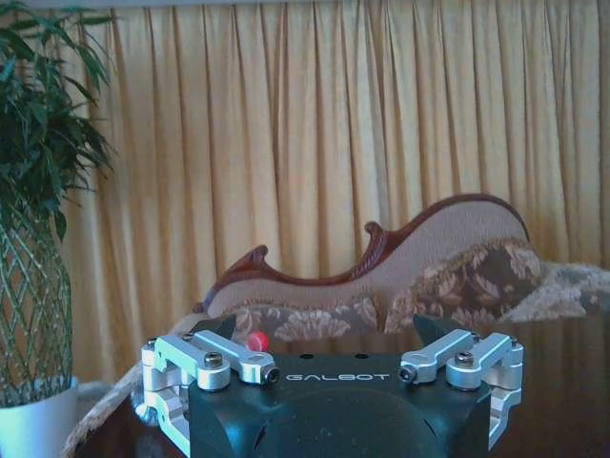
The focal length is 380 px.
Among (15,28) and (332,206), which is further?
(332,206)

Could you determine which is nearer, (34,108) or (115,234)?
(34,108)

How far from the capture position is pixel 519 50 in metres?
2.448

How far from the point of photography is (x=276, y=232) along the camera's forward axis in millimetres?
2314

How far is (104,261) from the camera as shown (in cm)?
226.4

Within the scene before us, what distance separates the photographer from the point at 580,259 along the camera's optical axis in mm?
2536

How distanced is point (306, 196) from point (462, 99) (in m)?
1.198

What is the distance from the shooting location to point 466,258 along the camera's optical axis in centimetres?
162.9

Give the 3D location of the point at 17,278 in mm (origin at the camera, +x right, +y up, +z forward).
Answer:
(-1262, -192, 1619)

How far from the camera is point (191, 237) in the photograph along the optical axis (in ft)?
7.618

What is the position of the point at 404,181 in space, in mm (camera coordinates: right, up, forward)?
(621, 334, 2412)

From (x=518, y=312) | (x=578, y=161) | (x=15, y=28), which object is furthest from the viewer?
(x=578, y=161)

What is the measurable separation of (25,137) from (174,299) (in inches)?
46.64

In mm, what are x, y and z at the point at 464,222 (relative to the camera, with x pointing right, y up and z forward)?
(767, 54, 1837)

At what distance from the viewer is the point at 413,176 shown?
2.405m

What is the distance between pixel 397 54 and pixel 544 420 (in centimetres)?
241.2

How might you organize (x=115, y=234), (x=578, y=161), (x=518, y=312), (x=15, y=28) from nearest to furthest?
(x=518, y=312) < (x=15, y=28) < (x=115, y=234) < (x=578, y=161)

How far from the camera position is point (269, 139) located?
2297 millimetres

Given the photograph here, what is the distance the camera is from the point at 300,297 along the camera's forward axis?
68.45 inches

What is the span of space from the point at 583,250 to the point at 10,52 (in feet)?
11.257

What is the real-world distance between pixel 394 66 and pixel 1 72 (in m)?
2.046

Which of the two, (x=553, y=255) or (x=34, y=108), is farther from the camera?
(x=553, y=255)

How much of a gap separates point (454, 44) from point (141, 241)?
234.1 centimetres
